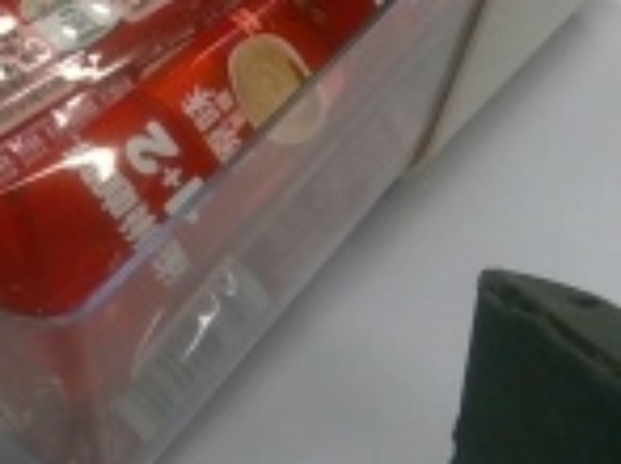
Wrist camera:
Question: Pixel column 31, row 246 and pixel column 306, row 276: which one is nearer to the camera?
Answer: Pixel column 31, row 246

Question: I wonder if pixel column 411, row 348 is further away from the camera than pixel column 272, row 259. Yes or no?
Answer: Yes

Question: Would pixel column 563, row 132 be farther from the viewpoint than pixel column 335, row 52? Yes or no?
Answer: Yes

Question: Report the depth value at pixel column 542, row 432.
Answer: 9.0 centimeters

